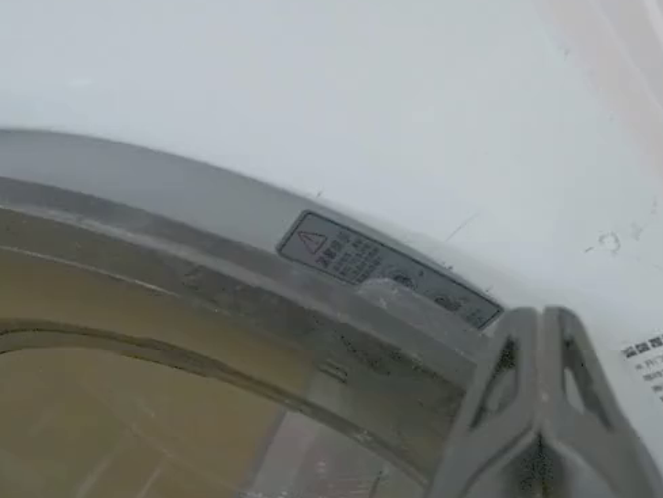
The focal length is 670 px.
If I'm looking through this camera, how far away is the point at 376,310 in millimeters? Reply in plain English.
Its depth is about 190 mm.
What's the camera's distance to the point at 6,2 in millimeters? Reply in plain English.
The depth is 216 mm.
Of the two, the point at 159,194 and the point at 652,212, which is closest to the camera? Reply in plain English.
The point at 652,212 sits closer.
the point at 149,61 vs the point at 12,436, which is further away
Reply in plain English.
The point at 12,436, I'd say.
how far the point at 435,265 from the point at 149,61
Give it in millimeters. Reply in plain English.
Around 99 mm, point to point.
Please report the distance between the lens and the point at 435,265. Give it in millimeters. Reply in plain English.
That's 214 mm.
Using depth, how far is the point at 12,436 from the point at 6,2 in millimeters? Reply in plain English.
Somewhere around 298 mm.
